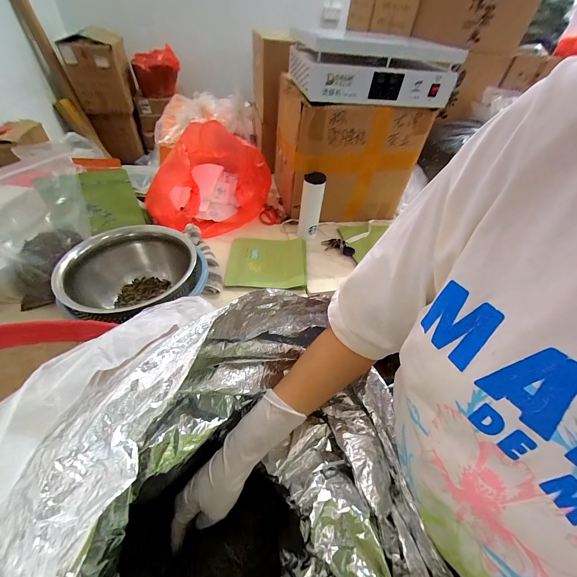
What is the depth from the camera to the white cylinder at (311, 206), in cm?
88.4
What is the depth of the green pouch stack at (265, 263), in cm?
84.4
